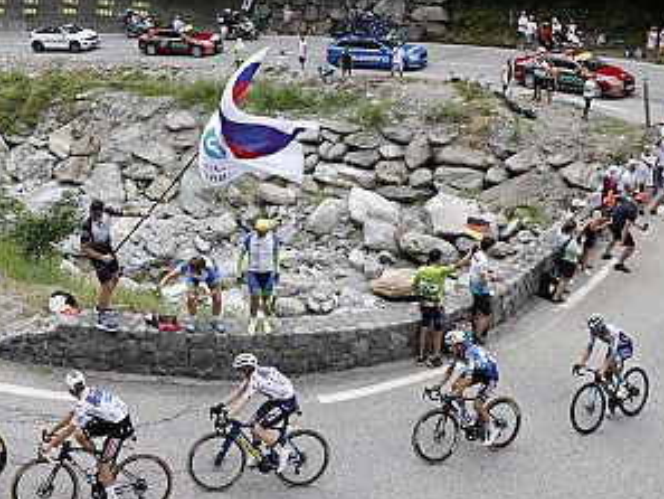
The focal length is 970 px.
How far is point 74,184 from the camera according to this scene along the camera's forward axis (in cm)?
2827

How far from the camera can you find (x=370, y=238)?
76.4 ft

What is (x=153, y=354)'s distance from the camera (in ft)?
41.8

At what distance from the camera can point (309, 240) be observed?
23.8 m

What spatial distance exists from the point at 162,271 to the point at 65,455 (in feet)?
39.2

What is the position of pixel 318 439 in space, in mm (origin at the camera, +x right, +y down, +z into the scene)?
(-190, 2110, 11260)

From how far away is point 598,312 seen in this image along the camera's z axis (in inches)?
666

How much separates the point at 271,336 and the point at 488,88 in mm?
19577

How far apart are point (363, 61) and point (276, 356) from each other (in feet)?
70.3

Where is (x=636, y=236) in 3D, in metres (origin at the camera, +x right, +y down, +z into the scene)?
(6.09, -0.34, 20.97)

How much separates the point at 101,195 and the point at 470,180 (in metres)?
10.3

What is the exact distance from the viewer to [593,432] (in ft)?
42.5

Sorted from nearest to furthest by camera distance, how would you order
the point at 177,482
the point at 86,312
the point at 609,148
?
1. the point at 177,482
2. the point at 86,312
3. the point at 609,148

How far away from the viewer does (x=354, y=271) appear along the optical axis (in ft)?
71.1

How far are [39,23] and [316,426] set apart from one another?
39419mm

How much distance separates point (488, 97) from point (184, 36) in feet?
41.1

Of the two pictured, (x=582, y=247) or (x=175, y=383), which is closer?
(x=175, y=383)

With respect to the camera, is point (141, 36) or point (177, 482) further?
point (141, 36)

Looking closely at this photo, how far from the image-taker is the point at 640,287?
18.3m

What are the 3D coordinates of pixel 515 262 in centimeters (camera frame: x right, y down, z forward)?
(305, 19, 1732)

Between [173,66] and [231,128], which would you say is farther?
[173,66]

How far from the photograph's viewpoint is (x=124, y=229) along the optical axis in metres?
24.2

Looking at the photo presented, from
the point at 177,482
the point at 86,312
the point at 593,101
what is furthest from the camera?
the point at 593,101
